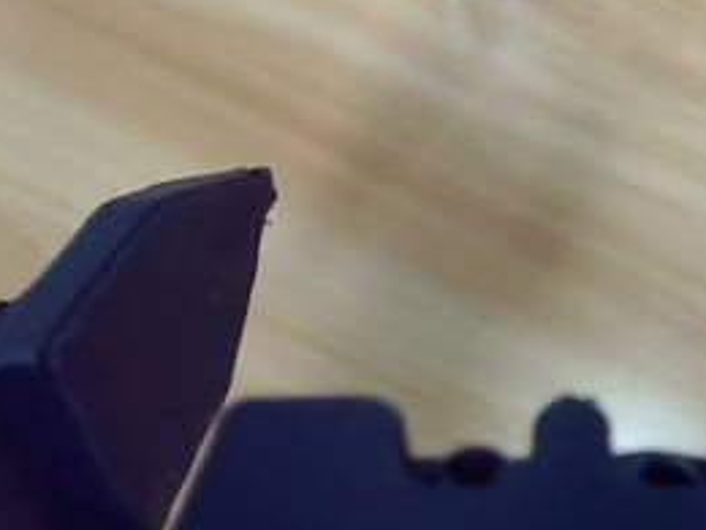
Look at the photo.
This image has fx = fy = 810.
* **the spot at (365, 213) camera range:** 39.1 cm.
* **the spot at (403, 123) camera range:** 39.4 cm.
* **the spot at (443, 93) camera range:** 39.2 cm.
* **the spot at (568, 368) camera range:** 36.3 cm.
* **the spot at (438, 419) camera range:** 37.1 cm.
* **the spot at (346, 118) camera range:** 39.9 cm.
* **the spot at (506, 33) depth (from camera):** 39.0 cm.
